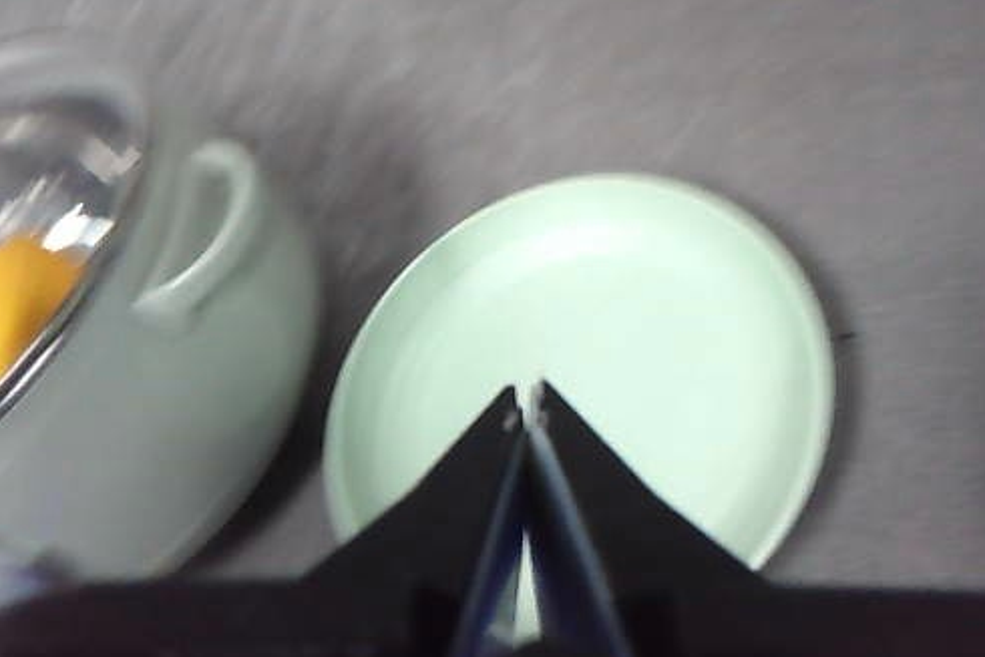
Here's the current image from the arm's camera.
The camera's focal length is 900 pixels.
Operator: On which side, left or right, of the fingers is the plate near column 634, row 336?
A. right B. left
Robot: A
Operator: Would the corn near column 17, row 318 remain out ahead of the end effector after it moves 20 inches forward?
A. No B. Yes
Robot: A
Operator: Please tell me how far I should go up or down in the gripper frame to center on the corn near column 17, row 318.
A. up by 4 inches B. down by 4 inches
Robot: B
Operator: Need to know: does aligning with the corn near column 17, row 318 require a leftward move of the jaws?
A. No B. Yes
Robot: B
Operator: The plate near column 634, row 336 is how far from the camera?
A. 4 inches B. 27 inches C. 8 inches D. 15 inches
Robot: D
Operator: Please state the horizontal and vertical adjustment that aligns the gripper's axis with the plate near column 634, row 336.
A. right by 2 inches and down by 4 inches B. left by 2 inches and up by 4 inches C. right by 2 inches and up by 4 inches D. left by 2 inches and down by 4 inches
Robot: A
